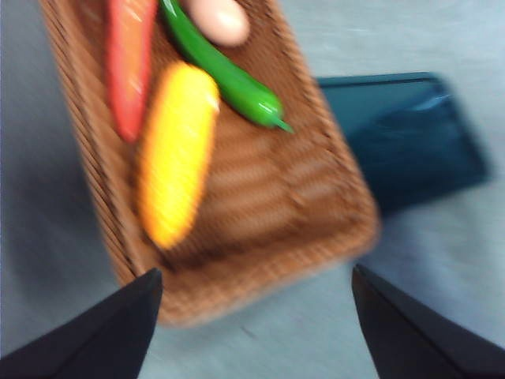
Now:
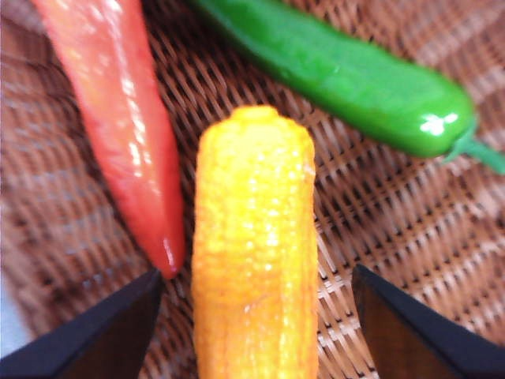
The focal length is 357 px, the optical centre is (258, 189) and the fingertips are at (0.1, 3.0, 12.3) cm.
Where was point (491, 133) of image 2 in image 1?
[288, 120]
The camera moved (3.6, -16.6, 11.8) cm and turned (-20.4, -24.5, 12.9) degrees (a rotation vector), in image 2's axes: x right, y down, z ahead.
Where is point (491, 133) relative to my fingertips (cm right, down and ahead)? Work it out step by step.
Match in image 1: (288, 120)
Lens distortion: small
Without the rotation = (288, 120) rotated by (20.4, 24.5, -12.9) degrees = (439, -80)
Disparity in y = -80 - 133 = -213 px
Pixels from centre = -80 - 189 = -269 px
Depth = (focal length * move down - pixels from centre * move ahead) / disparity = (357 * (-16.6) - (-269) * 11.8) / (-213) = (-5926.2 - (-3174.2)) / (-213) = -2752 / (-213) = 12.9 cm
Right of the camera = (x - centre x) * depth / focal length = (491 - 258) * 12.9 / 357 = 8.4 cm
Down from the camera = (y - centre y) * depth / focal length = (133 - 189) * 12.9 / 357 = -2.0 cm
Offset = (right, down, depth) - fingertips = (8.4, -2.0, 12.9) - (0.1, 3.0, 12.3) = (8.3, -5.0, 0.6) cm
If I closed now, would that point be between the fingertips? no
